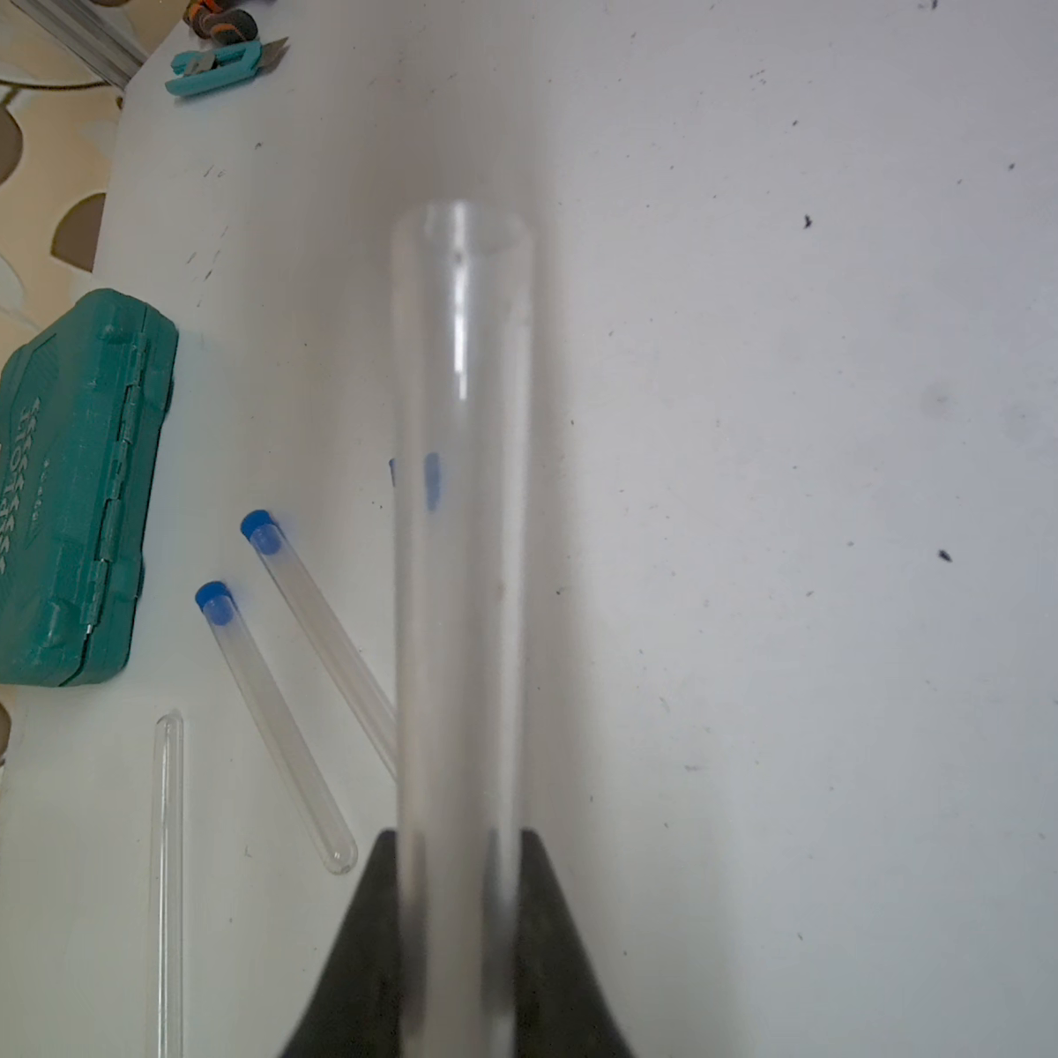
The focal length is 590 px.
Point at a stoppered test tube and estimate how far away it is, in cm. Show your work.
Pixel: (276, 725)
Edge pixels: (208, 584), (348, 871)
Size in pixels = sqrt((348 - 208)^2 + (871 - 584)^2) = 319 px
Real size: about 15.6 cm
Depth = focal length * real size / size in pixels = 590 * 15.6 / 319 = 28.9 cm
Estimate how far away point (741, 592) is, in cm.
17.2
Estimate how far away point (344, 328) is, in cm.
31.2
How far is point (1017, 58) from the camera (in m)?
0.16
